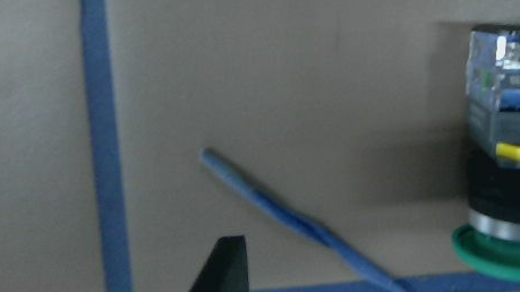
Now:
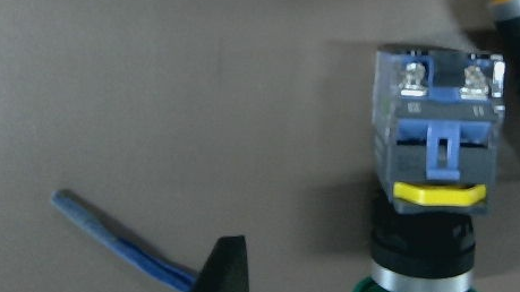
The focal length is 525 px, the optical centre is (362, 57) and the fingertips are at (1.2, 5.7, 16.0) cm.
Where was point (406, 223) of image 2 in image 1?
[503, 177]
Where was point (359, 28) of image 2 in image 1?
[457, 10]
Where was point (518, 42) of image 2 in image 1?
out of view
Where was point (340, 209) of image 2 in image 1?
[439, 164]
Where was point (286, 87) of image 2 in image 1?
[393, 61]
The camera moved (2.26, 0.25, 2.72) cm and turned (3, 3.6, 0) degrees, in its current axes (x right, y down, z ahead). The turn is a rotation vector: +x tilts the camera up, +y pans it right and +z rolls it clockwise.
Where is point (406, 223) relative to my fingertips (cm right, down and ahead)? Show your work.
Match in image 1: (503, 177)
Lens distortion: small
With the camera's turn undone = (503, 177) rotated by (-3, -3.6, 0) degrees = (470, 204)
Shift in x = 470 − 406 = 64 px
Pixels from centre = 470 − 362 = 108 px
Depth = (focal length × move right − pixels from centre × move ahead) / shift = (525 × 2.26 − 108 × 2.72) / 64 = (1186.5 − 293.76) / 64 = 892.74 / 64 = 13.9 cm
Right of the camera = (x − centre x) × depth / focal length = (406 − 362) × 13.9 / 525 = 1.2 cm
Down from the camera = (y − centre y) × depth / focal length = (223 − 57) × 13.9 / 525 = 4.4 cm
Offset = (right, down, depth) − fingertips = (1.2, 4.4, 13.9) − (1.2, 5.7, 16.0) = (0.0, -1.3, -2.1) cm
Between the fingers? maybe
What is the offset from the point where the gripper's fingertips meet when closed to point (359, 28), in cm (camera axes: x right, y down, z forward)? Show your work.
Match in image 1: (457, 10)
Lens distortion: small
With the camera's turn undone = (457, 10) rotated by (-3, -3.6, 0) degrees = (423, 38)
Shift in x = 423 − 359 = 64 px
Pixels from centre = 423 − 362 = 61 px
Depth = (focal length × move right − pixels from centre × move ahead) / shift = (525 × 2.26 − 61 × 2.72) / 64 = (1186.5 − 165.92) / 64 = 1020.58 / 64 = 15.9 cm
Right of the camera = (x − centre x) × depth / focal length = (359 − 362) × 15.9 / 525 = -0.1 cm
Down from the camera = (y − centre y) × depth / focal length = (28 − 57) × 15.9 / 525 = -0.9 cm
Offset = (right, down, depth) − fingertips = (-0.1, -0.9, 15.9) − (1.2, 5.7, 16.0) = (-1.3, -6.6, -0.1) cm
Between the fingers? no
